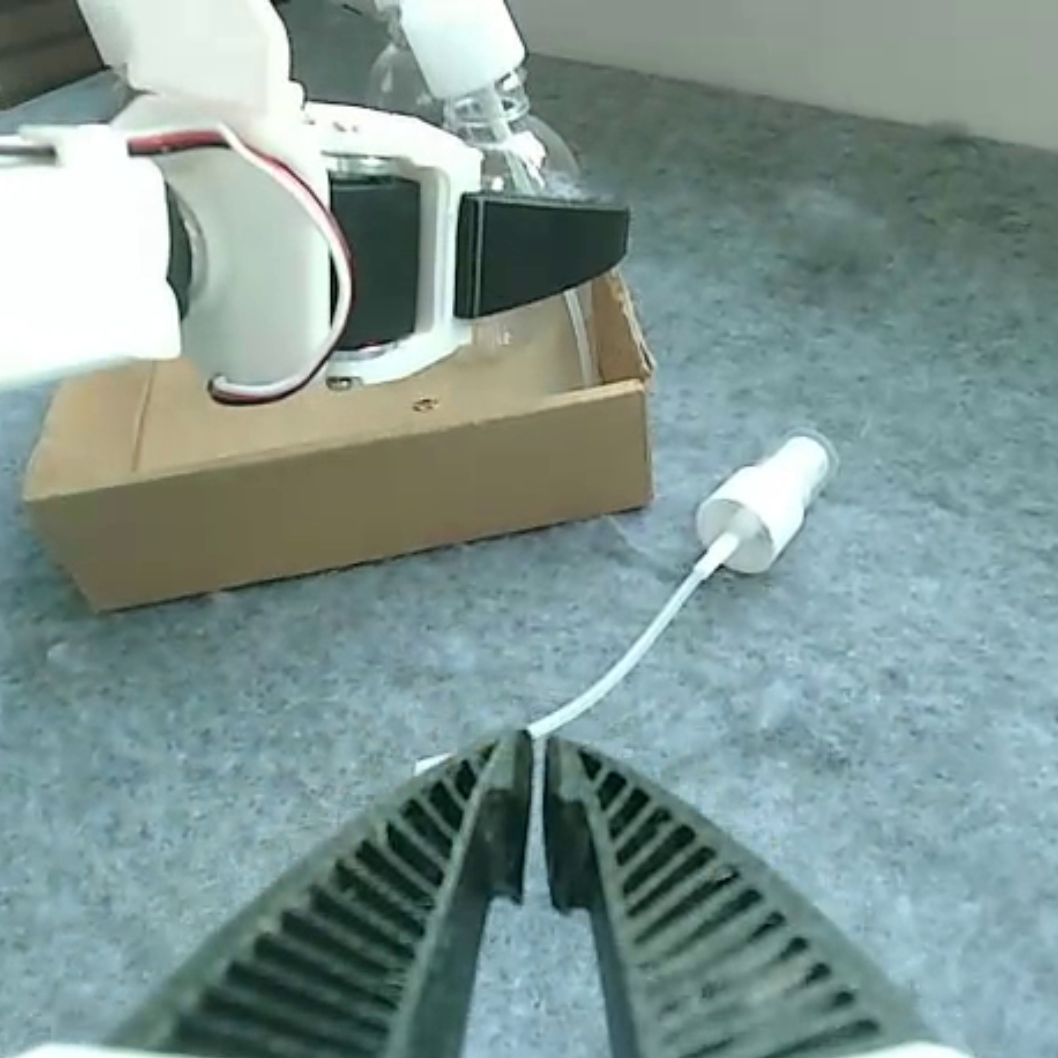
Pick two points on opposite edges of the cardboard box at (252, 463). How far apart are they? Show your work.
Actual size ≈ 14.7 cm
Endpoints: (25, 506), (645, 389)
Size in the image = √((645 − 25)² + (506 − 389)²) = 631 px
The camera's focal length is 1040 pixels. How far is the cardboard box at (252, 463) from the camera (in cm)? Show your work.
Depth = focal length × actual size ÷ size in the image = 1040 × 14.7 ÷ 631 = 24.2 cm
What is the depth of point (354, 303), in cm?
18.7
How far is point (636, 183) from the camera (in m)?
0.435
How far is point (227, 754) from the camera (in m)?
0.239
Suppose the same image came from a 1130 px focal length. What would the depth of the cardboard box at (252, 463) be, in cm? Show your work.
Depth = focal length × actual size ÷ size in the image = 1130 × 14.7 ÷ 631 = 26.3 cm
